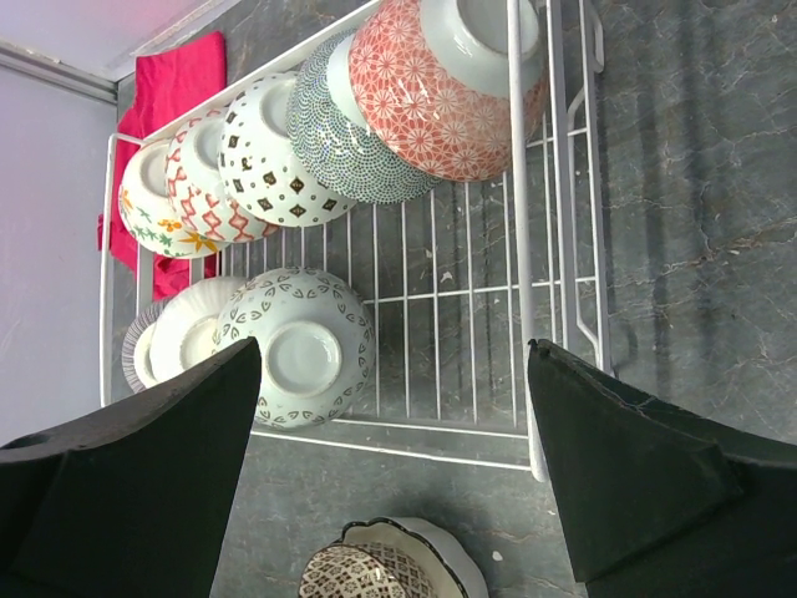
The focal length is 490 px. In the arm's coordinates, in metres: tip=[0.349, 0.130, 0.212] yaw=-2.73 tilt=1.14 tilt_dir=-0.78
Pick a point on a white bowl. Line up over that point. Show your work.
White bowl: pixel (264, 175)
Spot straight below the gripper: (591, 355)
Error right in the picture ≈ -0.166 m
Error up in the picture ≈ 0.118 m
Picture right, in the arm's axes = (cos(yaw), sin(yaw)) = (cos(-2.73), sin(-2.73)) = (-0.916, -0.400)
Picture up, in the arm's axes = (-sin(yaw), cos(yaw)) = (0.400, -0.916)
Move = error right × picture right + error up × picture up = -0.166 × (-0.916, -0.400) + 0.118 × (0.400, -0.916) = (0.199, -0.042) m
Goal = tip + move = (0.349, 0.130) + (0.199, -0.042) = (0.548, 0.088) m
Length of the move = √(0.199² + (-0.042)²) = 0.203 m
Lined up before the move (within 0.02 m)? 0.203 ≥ 0.02, so no
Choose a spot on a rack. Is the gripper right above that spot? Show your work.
Rack: pixel (477, 268)
Spot straight below the gripper: (591, 355)
Error right in the picture ≈ -0.078 m
Error up in the picture ≈ 0.064 m
Picture right, in the arm's axes = (cos(yaw), sin(yaw)) = (cos(-2.73), sin(-2.73)) = (-0.916, -0.400)
Picture up, in the arm's axes = (-sin(yaw), cos(yaw)) = (0.400, -0.916)
Move = error right × picture right + error up × picture up = -0.078 × (-0.916, -0.400) + 0.064 × (0.400, -0.916) = (0.097, -0.027) m
Goal = tip + move = (0.349, 0.130) + (0.097, -0.027) = (0.446, 0.103) m
Length of the move = √(0.097² + (-0.027)²) = 0.101 m
Lined up (within 0.02 m)? 0.101 ≥ 0.02, so no
